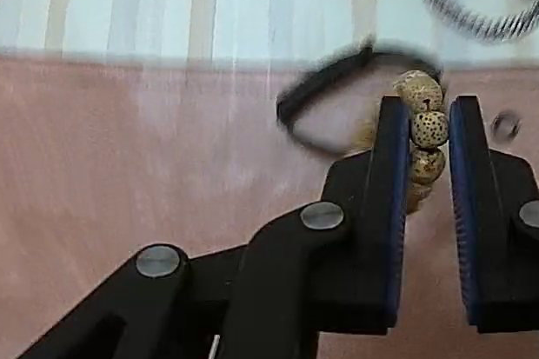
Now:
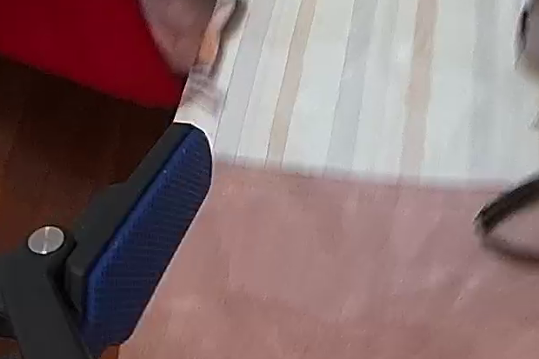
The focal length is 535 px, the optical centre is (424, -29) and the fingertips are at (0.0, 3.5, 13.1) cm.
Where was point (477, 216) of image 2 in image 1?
[279, 104]
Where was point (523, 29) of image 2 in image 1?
out of view
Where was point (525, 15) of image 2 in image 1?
out of view
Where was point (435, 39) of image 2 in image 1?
out of view
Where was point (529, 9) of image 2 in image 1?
out of view
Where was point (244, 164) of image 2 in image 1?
[24, 56]
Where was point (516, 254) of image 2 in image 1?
[327, 148]
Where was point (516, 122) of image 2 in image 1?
out of view
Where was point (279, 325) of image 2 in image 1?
[77, 246]
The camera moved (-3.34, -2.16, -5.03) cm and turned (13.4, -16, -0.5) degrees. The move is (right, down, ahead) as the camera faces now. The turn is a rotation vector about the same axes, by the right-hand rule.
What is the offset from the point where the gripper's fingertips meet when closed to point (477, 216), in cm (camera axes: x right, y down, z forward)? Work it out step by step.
In image 1: (279, 104)
Lens distortion: too large to triangulate
Depth ≈ 27.4 cm
Right of the camera ≈ 2.9 cm
Down from the camera ≈ 13.6 cm
Offset = (right, down, depth) - fingertips = (2.9, 13.6, 27.4) - (0.0, 3.5, 13.1) = (2.9, 10.1, 14.3) cm
Would the fingertips close on that exact spot? no
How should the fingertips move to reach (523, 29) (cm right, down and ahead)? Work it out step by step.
In image 1: out of view, so can't triangulate
Depth ≈ 30.2 cm
Right of the camera = (x - centre x) × depth / focal length = (523 - 424) × 30.2 / 535 = 5.6 cm
Down from the camera = (y - centre y) × depth / focal length = (29 - (-29)) × 30.2 / 535 = 3.3 cm
Offset = (right, down, depth) - fingertips = (5.6, 3.3, 30.2) - (0.0, 3.5, 13.1) = (5.6, -0.2, 17.1) cm
Would the fingertips close on that exact spot? no
